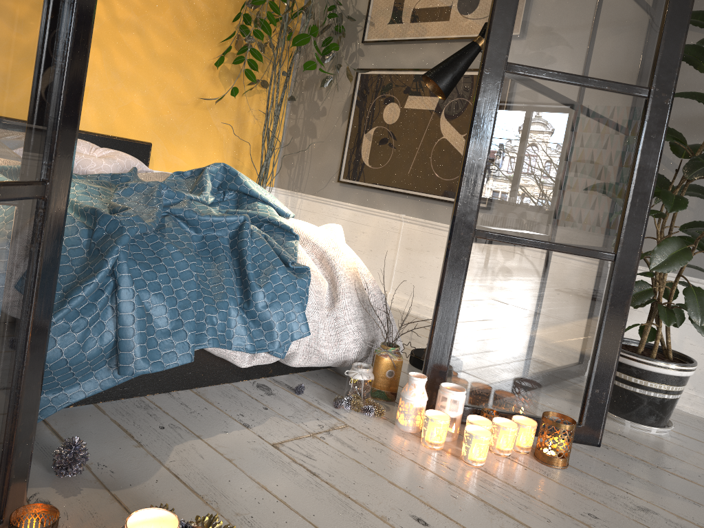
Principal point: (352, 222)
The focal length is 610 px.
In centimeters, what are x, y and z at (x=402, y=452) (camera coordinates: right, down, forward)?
(15, 68, 179)

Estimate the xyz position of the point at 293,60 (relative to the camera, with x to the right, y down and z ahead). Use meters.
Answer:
(-0.40, -1.10, 4.14)

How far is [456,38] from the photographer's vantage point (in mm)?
3717

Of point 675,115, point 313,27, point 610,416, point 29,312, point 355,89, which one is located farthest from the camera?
point 355,89

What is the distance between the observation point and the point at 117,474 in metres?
1.41

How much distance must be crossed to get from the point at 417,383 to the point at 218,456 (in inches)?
26.4

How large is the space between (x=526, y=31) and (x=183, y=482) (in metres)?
1.66

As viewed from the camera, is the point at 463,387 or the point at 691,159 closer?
the point at 463,387

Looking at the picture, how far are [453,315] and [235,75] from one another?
2978 millimetres

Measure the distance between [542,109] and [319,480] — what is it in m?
1.33

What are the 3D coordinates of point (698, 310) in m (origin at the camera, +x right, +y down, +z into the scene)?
(1.25, 0.32, 2.20)

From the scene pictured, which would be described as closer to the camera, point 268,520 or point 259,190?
point 268,520

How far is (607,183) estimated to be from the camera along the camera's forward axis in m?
2.02

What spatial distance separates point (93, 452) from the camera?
149 centimetres

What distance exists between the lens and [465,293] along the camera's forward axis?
205cm

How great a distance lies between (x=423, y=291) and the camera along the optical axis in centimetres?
379

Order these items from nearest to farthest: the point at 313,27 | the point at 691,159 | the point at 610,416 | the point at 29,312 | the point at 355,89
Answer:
the point at 29,312
the point at 691,159
the point at 610,416
the point at 313,27
the point at 355,89

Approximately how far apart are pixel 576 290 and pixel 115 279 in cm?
145

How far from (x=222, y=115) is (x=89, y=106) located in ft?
3.12

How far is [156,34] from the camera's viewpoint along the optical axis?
3925 millimetres

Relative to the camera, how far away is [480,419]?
1.93m

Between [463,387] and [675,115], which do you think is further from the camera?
[675,115]

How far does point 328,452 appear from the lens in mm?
1714
